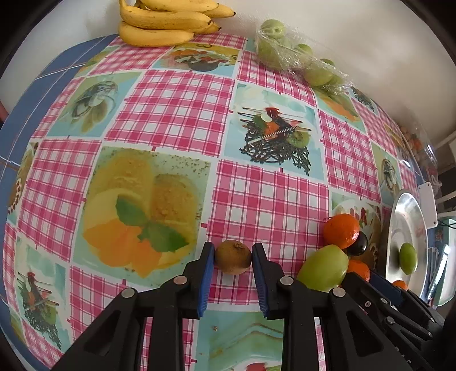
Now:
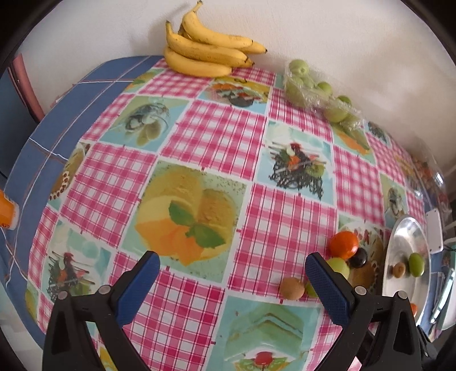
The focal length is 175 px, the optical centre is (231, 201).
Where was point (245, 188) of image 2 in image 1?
[209, 167]
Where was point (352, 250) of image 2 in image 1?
[353, 237]
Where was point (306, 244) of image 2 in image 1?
[294, 233]
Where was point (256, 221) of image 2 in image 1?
[227, 210]
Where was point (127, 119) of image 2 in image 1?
[74, 105]
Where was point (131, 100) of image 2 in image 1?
[80, 84]
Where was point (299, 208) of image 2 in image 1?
[281, 187]
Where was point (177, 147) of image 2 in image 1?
[124, 126]
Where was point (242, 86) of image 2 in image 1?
[206, 50]
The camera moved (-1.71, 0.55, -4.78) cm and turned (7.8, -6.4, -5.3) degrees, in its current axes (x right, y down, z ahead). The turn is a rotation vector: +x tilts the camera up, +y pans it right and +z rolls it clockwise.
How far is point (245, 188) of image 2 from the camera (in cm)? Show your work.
Same point in image 1: (209, 167)
Lens distortion: small
Without the rotation = (209, 167) rotated by (-7.8, 6.4, 5.3) degrees = (231, 190)
Disparity in x = 231 - 245 = -14 px
Pixels from centre = 231 - 231 = 0 px
Depth = (focal length * move right - pixels from centre * move ahead) / disparity = (175 * (-1.71) - 0 * (-4.78)) / (-14) = (-299.25 - 0) / (-14) = -299.25 / (-14) = 21.4 cm
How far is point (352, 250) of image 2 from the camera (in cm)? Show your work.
Same point in image 1: (353, 237)
Lens distortion: too large to triangulate
Depth by eye: about 15.9 cm
